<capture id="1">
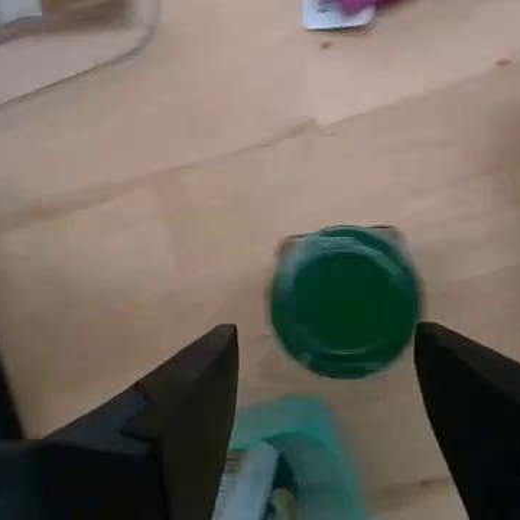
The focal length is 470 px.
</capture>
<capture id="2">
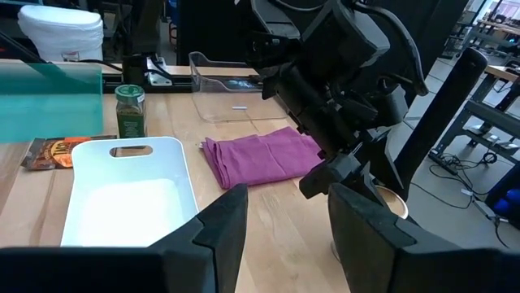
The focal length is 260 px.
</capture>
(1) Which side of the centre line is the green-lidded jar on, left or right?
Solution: left
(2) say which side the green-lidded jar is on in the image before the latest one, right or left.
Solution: right
